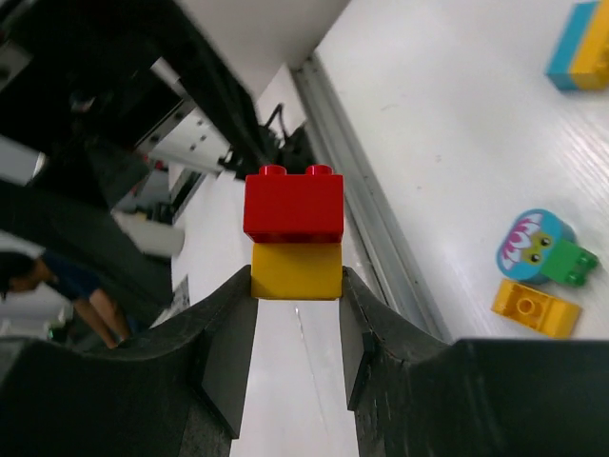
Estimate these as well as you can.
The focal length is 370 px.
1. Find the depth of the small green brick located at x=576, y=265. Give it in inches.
11.1 inches
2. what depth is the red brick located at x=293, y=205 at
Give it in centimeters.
11.7 centimeters
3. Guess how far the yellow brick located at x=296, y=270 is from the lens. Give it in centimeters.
12.8 centimeters
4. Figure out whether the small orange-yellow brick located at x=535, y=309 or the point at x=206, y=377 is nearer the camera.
the point at x=206, y=377
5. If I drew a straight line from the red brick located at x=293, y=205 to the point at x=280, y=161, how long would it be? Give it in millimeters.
472 millimeters
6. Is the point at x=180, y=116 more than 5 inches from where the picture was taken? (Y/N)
Y
